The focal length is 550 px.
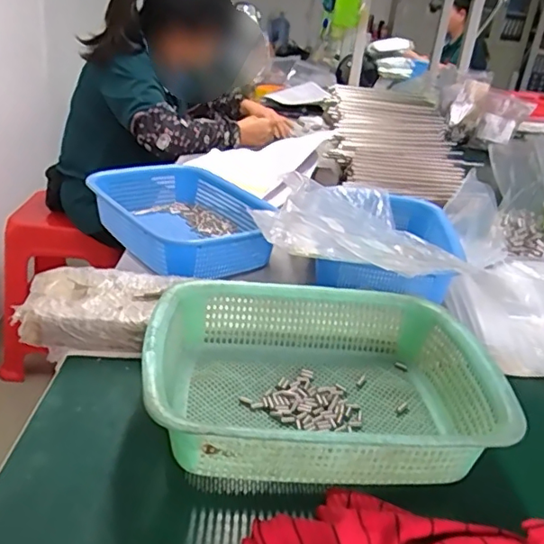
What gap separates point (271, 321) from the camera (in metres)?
0.58

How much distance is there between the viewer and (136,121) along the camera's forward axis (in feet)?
3.96

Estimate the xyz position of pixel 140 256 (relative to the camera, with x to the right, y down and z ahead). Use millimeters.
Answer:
(-179, -22, 749)

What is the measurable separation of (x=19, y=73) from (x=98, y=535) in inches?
67.28

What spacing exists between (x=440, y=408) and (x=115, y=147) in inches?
39.03

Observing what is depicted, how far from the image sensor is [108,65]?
1206 mm

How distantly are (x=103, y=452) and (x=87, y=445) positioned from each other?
0.048 feet

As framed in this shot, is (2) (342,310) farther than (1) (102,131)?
No

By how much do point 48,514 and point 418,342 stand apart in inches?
14.96

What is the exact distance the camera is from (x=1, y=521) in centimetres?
38.7

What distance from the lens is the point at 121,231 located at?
0.77m

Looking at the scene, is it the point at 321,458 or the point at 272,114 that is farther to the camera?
the point at 272,114

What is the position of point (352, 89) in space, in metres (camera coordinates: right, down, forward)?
(0.216, -0.488, 1.470)

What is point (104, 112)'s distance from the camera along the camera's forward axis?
1234 millimetres

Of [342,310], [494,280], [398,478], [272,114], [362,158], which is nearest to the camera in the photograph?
[398,478]

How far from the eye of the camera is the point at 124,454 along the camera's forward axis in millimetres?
457

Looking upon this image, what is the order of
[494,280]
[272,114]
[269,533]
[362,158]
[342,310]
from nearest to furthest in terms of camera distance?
[269,533] < [342,310] < [494,280] < [362,158] < [272,114]

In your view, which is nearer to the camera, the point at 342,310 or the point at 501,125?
the point at 342,310

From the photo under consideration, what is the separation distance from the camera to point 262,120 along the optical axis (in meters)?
1.39

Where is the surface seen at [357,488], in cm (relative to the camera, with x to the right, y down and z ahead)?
(6.7, 17.1, 43.4)

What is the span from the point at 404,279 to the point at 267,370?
236 mm

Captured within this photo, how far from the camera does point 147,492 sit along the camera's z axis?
1.412 ft

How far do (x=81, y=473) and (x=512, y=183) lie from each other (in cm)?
80.2
